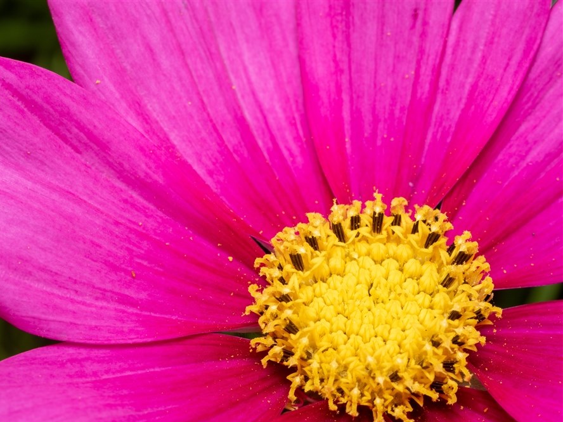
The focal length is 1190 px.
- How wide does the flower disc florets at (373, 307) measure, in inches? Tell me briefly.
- Roughly 0.6 in.
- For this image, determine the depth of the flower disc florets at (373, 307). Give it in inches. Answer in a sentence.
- I'd say 2.8 in.
